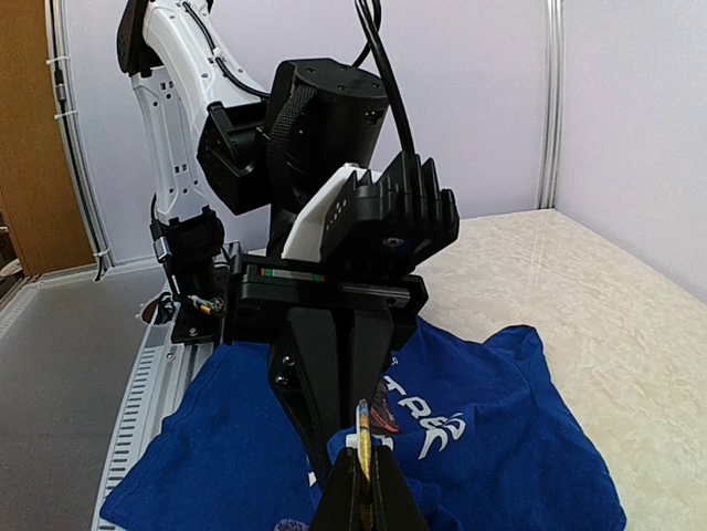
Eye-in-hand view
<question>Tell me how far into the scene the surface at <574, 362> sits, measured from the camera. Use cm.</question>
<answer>38.0 centimetres</answer>
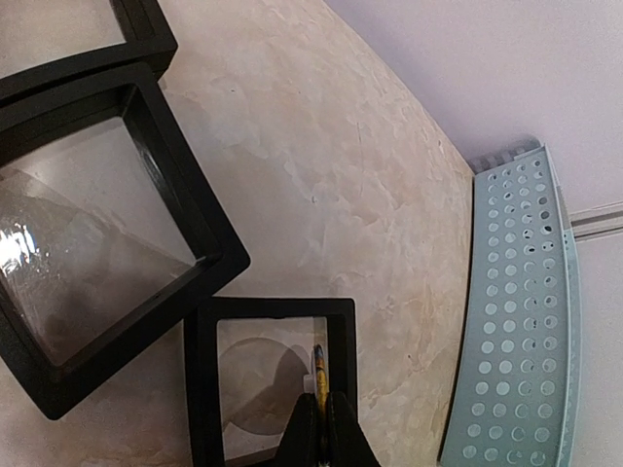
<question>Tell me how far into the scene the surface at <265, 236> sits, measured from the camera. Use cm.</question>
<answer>12.4 centimetres</answer>
